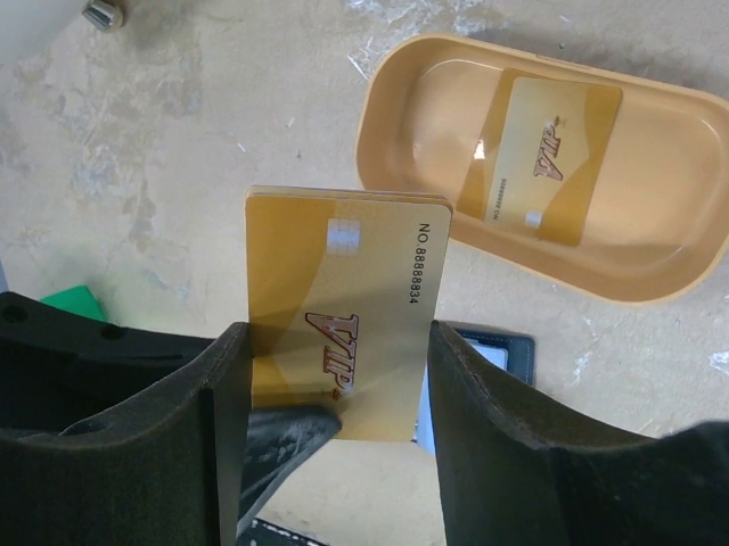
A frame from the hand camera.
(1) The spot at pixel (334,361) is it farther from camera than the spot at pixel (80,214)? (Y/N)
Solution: N
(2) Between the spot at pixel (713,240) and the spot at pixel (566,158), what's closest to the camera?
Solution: the spot at pixel (713,240)
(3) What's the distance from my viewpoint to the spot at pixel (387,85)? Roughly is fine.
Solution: 28 cm
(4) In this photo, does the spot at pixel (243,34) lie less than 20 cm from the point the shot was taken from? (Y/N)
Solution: N
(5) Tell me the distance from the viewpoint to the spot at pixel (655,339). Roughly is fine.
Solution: 29 cm
